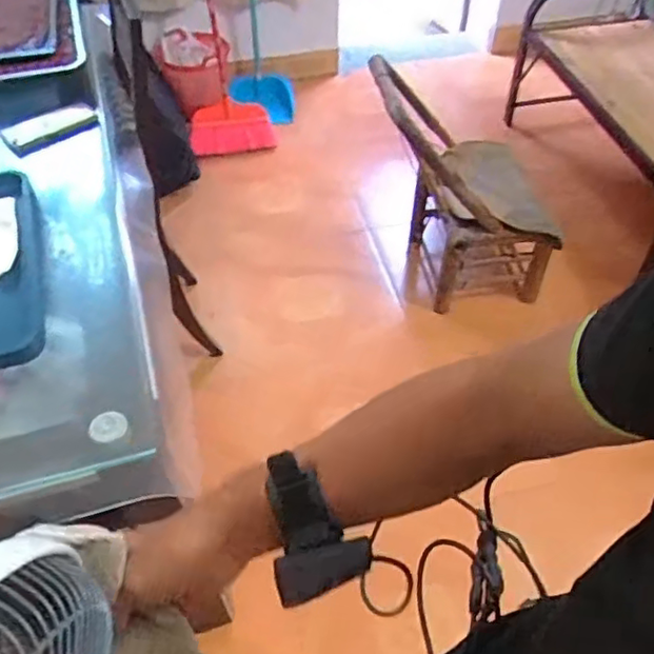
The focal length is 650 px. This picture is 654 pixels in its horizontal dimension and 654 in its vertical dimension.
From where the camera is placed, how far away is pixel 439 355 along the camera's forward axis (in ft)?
6.529

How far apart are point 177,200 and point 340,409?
85.8 cm

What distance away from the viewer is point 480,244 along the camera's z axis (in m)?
1.792

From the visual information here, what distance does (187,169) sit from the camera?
218.2cm

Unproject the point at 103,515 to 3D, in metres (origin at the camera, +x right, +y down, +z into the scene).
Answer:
(-0.248, 0.210, 0.722)

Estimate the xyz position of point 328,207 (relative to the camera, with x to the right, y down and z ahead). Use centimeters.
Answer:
(0.5, -42.5, 233.3)

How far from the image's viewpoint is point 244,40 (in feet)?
8.548

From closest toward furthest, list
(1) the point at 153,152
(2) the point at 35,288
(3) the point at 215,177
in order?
(2) the point at 35,288 → (1) the point at 153,152 → (3) the point at 215,177

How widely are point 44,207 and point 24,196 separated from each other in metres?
0.034

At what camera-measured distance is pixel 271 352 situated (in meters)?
1.805

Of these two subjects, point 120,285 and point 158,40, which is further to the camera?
point 158,40

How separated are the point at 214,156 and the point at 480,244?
1.053 m

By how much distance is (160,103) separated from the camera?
2.098 m

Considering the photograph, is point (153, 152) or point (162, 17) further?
point (162, 17)

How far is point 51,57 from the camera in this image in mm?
1275

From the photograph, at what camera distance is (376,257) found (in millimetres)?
2117

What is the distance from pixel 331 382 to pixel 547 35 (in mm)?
1444

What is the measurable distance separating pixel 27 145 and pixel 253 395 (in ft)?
2.768

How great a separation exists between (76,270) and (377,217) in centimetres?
138.3

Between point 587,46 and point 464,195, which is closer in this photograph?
point 464,195

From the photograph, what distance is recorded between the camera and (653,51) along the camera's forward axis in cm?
218.8

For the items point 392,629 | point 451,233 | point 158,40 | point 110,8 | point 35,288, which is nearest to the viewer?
point 35,288

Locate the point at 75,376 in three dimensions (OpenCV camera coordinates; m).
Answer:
(-0.363, 0.072, 0.946)
